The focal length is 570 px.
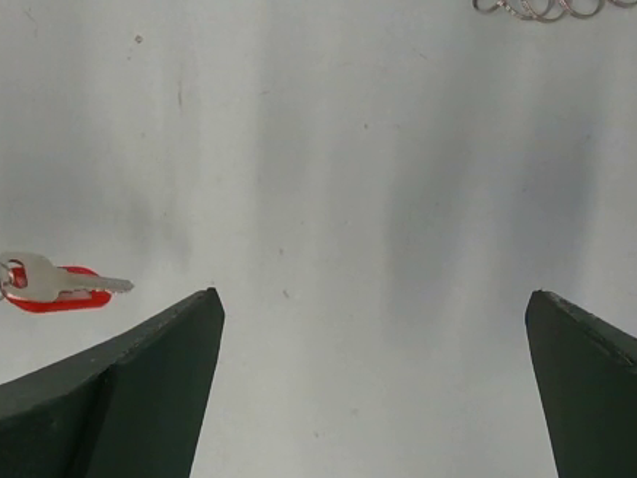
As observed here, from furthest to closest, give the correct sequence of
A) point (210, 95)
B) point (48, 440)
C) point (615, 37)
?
point (210, 95)
point (615, 37)
point (48, 440)

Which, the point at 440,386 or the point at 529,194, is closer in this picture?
the point at 529,194

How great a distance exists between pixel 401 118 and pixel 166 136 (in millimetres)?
121

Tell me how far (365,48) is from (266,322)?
0.137 meters

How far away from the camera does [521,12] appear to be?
220mm

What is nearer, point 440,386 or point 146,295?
point 440,386

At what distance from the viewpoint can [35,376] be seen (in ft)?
0.314

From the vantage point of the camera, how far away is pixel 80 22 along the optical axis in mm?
304

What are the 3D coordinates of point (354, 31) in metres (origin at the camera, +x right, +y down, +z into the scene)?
(0.016, -0.091, 0.248)

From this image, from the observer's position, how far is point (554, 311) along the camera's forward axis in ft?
0.397

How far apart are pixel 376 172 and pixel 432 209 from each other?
1.16 inches

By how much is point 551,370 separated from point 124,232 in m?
0.244

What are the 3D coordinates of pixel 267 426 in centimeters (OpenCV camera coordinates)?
(-2.5, 9.5, 29.2)

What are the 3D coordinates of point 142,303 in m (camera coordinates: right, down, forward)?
(-0.092, 0.034, 0.312)

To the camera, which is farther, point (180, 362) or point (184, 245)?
point (184, 245)

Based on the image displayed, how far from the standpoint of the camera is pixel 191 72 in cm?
28.2

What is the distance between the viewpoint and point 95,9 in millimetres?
300

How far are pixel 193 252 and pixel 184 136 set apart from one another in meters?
0.058

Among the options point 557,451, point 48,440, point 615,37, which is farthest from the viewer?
point 615,37

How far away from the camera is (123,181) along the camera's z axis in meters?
0.306

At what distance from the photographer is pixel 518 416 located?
241 mm

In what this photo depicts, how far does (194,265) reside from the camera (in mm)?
296

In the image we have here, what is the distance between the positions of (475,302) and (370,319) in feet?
0.162
